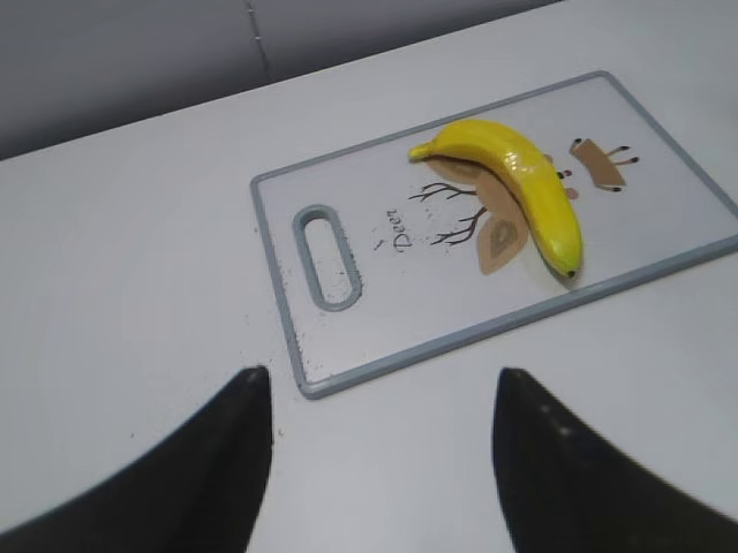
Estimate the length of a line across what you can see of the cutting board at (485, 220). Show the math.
Real span ≈ 35.9 cm
Endpoints: (274, 291), (686, 154)
Span in pixels = √((686 - 274)² + (291 - 154)²) = 434 px
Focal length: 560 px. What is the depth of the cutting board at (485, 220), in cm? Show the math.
Depth = focal length × real span / span in pixels = 560 × 35.9 / 434 = 46.3 cm
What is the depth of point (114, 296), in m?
0.481
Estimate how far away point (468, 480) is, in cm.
35.6
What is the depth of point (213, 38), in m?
0.616
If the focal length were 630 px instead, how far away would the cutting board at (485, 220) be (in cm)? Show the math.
Depth = focal length × real span / span in pixels = 630 × 35.9 / 434 = 52.1 cm
